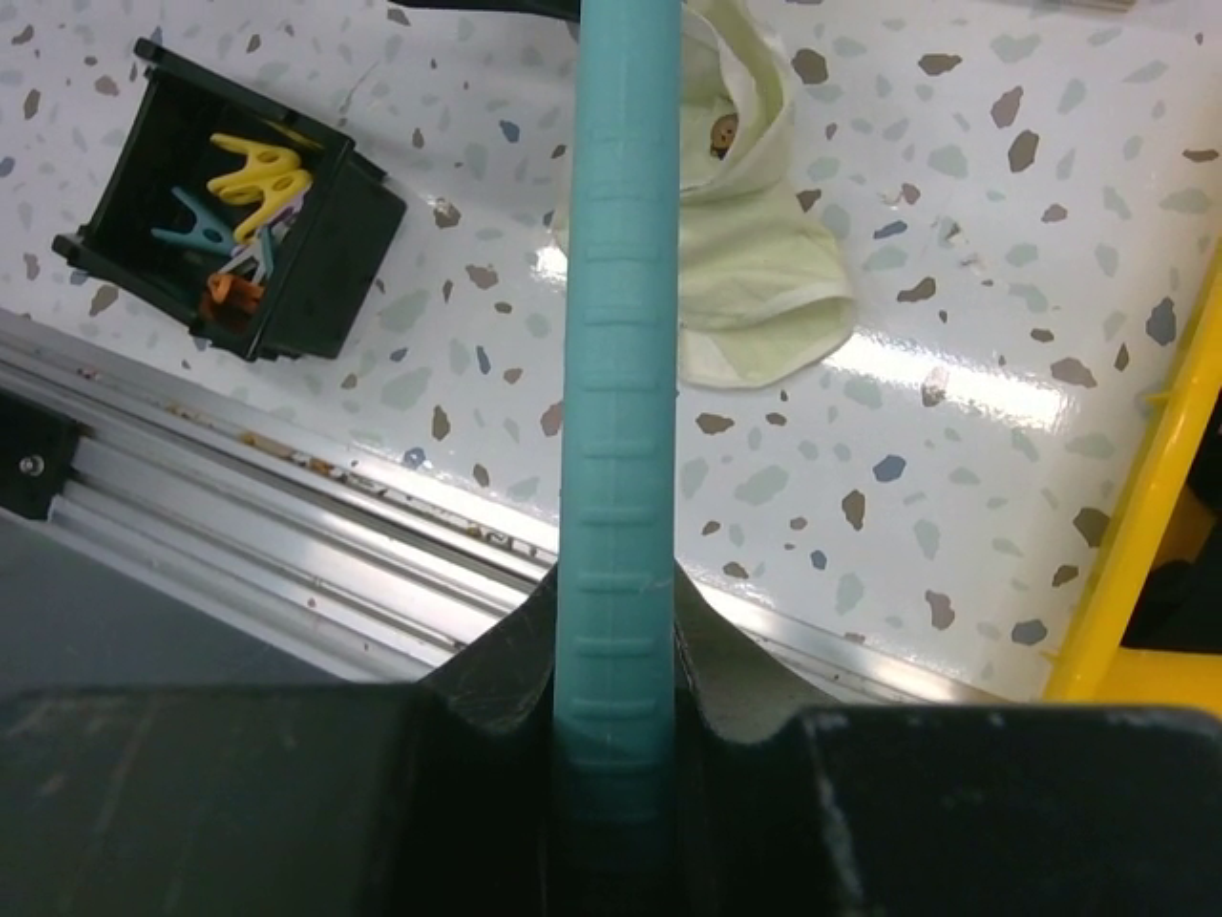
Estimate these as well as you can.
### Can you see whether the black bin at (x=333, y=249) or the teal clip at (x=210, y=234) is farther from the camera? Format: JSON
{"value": "teal clip"}

